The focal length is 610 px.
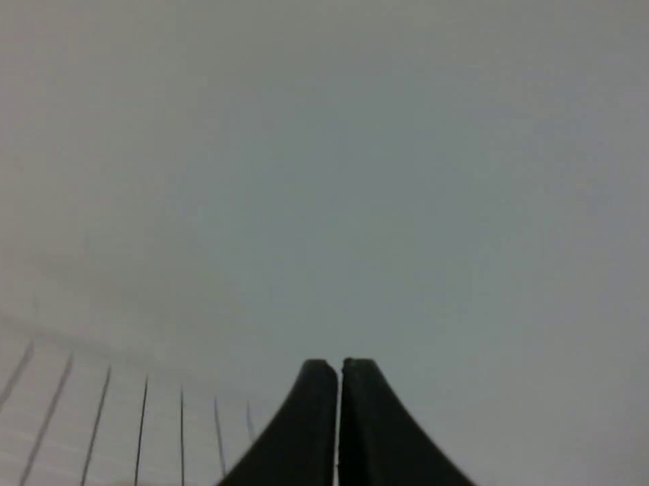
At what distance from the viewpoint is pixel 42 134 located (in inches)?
20.94

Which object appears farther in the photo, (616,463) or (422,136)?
(616,463)

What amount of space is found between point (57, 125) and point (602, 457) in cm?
72.7

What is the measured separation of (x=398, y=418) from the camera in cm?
9.2

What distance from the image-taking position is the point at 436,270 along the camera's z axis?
25.06 inches

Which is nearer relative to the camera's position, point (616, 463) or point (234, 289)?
point (234, 289)

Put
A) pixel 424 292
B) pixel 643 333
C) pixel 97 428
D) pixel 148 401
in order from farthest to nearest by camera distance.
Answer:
pixel 643 333 → pixel 424 292 → pixel 148 401 → pixel 97 428

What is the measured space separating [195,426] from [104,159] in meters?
0.260

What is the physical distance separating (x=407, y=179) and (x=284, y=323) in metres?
0.193

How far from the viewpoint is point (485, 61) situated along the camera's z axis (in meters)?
0.574

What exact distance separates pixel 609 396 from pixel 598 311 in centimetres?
12.1

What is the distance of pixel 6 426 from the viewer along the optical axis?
1.532ft

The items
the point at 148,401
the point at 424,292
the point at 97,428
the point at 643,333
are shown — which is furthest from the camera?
the point at 643,333

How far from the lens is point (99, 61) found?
1.709 feet

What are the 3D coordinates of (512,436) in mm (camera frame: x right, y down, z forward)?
(226, 232, 730)

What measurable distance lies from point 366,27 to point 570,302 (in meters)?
0.373

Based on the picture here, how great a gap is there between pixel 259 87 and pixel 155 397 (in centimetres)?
30.9

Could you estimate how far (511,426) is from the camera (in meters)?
0.724

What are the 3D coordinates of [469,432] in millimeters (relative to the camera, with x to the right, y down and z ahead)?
(171, 224, 718)

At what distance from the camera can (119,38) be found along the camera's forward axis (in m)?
0.518

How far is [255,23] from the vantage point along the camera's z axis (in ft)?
1.744

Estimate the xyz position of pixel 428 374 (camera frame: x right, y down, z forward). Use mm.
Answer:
(116, 148, 680)

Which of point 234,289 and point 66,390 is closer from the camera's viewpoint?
point 66,390
